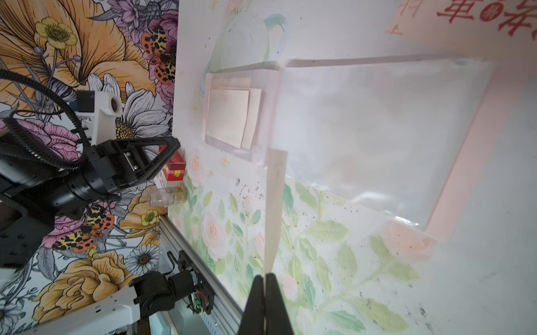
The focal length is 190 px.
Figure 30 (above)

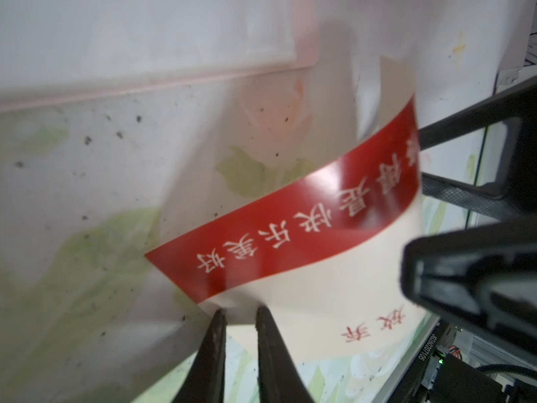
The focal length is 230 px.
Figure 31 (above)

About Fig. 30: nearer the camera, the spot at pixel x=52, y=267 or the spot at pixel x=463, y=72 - the spot at pixel x=463, y=72
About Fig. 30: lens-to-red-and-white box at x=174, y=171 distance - 54.6 cm
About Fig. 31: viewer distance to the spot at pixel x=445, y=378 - 30.0 cm
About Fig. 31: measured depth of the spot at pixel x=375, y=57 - 12.7 cm
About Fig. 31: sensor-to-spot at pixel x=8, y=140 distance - 4.5 cm
